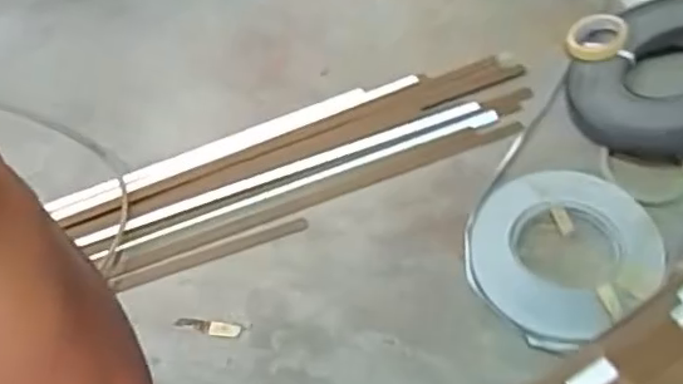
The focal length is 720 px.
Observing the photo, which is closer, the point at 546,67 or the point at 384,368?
the point at 384,368

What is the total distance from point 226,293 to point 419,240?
302 mm

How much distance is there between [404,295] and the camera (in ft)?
3.452

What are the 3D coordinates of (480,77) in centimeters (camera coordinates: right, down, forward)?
(24.5, -20.1, 126.0)

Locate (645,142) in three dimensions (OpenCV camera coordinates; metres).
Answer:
(0.472, -0.077, 1.094)

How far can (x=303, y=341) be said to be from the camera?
1027 millimetres

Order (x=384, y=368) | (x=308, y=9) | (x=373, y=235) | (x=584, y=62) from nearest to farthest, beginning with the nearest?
(x=384, y=368)
(x=373, y=235)
(x=584, y=62)
(x=308, y=9)

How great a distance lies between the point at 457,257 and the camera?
1064 millimetres

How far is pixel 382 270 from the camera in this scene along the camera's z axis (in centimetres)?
107.8

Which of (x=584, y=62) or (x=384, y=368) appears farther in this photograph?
(x=584, y=62)

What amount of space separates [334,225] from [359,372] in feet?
0.784

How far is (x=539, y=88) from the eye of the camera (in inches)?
48.73

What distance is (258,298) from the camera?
1070 millimetres

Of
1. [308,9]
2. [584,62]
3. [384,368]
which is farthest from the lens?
[308,9]

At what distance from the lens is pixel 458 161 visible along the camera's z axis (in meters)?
1.148

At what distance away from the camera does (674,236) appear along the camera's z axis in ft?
3.482

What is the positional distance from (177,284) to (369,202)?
0.318 m

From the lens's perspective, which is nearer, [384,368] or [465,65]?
[384,368]

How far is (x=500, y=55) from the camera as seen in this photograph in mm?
1299

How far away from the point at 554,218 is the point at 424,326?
26.2cm

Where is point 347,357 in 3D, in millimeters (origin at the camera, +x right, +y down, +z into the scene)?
(9, 234, 1009)

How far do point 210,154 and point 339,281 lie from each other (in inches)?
12.80

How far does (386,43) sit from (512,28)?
0.237m
